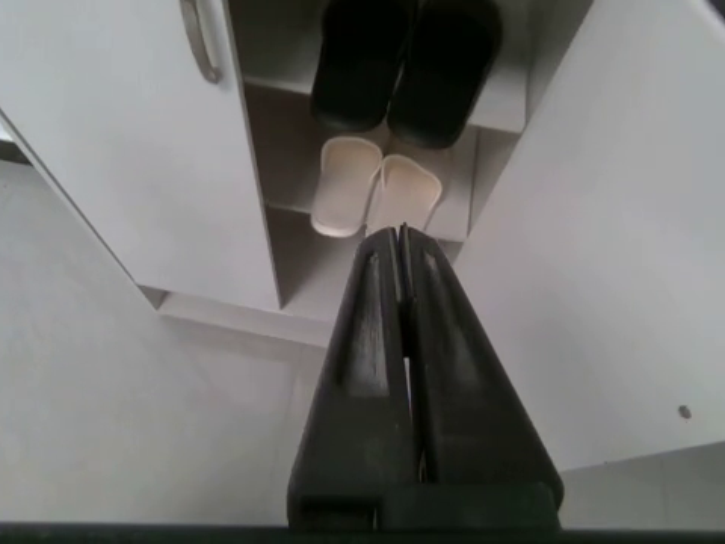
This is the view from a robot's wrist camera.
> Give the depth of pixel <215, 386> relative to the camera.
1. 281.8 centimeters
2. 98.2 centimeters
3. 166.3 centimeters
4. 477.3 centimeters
2
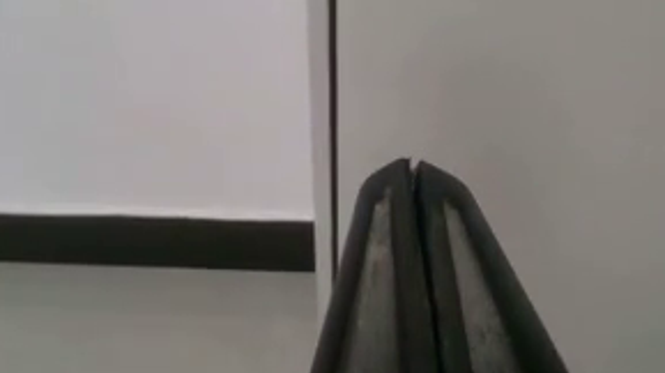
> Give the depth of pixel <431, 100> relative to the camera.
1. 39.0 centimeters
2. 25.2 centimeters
1
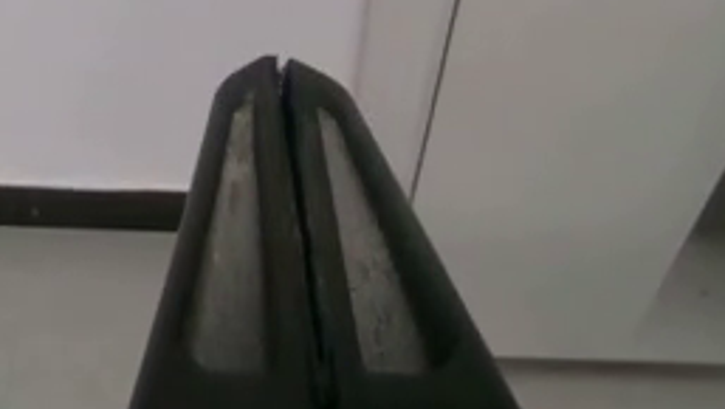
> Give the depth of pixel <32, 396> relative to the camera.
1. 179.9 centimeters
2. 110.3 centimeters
2
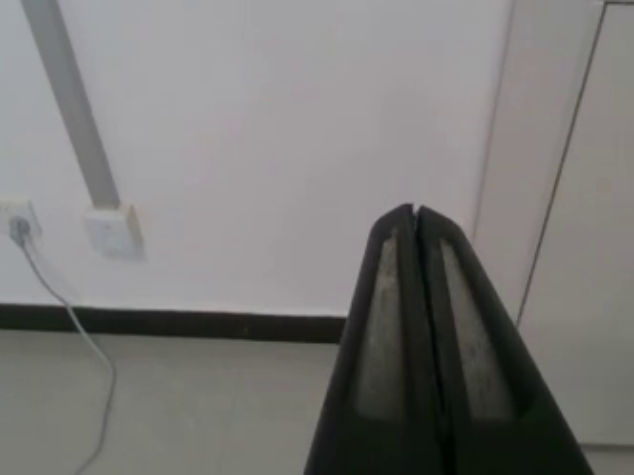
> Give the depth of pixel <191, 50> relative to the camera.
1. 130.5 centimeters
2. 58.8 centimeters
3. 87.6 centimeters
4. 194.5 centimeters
3
